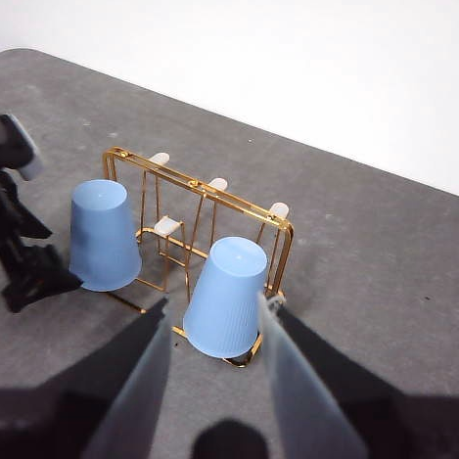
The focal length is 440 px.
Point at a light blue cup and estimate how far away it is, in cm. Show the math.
Location: (106, 260)
Edge pixels: (105, 179), (105, 291)
Span in the image = 291 - 179 = 112 px
Physical span ≈ 12.4 cm
Distance from the camera = focal length * physical span / span in the image = 440 * 12.4 / 112 = 48.7 cm
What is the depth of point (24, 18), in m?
0.978
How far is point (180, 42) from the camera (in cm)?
85.0
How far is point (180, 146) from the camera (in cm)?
79.7
